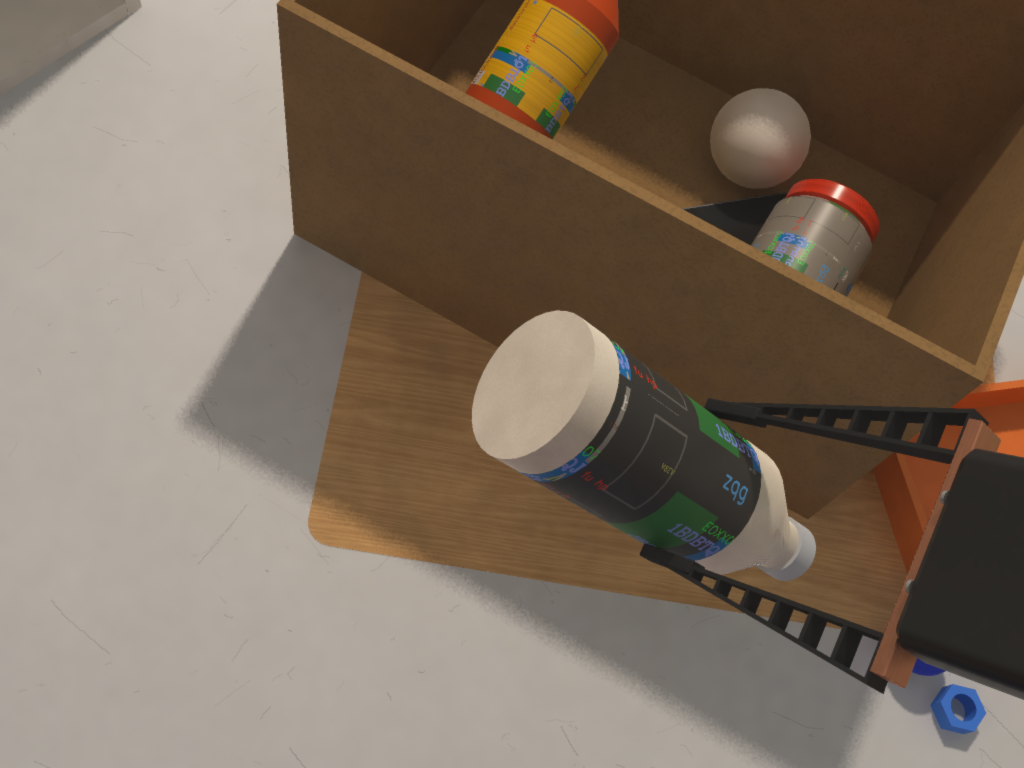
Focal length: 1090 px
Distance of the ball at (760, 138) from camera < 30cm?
Nope

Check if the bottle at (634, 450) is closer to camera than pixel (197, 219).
Yep

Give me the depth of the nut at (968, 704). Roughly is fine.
The depth is 68cm.

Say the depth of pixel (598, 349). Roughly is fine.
Looks like 42cm.

